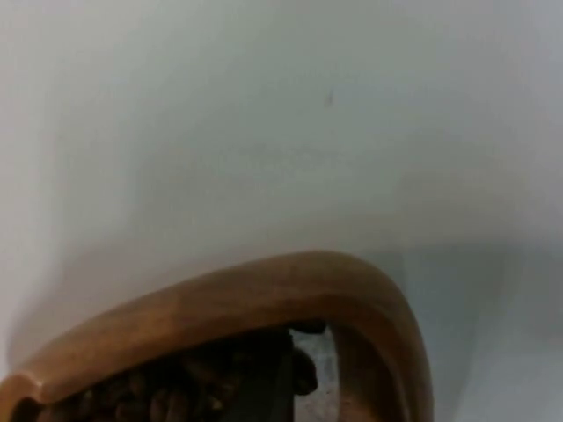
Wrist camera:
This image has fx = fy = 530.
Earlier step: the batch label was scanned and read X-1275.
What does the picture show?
A brown, curved-rimmed container with small dark brown pieces inside sits against a plain whitish surface.
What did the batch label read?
X-1275
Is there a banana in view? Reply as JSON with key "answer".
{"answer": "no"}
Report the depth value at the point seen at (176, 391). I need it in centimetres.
The camera is 11.7 centimeters from the point seen at (176, 391).
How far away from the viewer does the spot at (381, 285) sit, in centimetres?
Somewhere near 11.4 centimeters.
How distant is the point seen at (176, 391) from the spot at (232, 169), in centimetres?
Estimated: 5.0 centimeters.
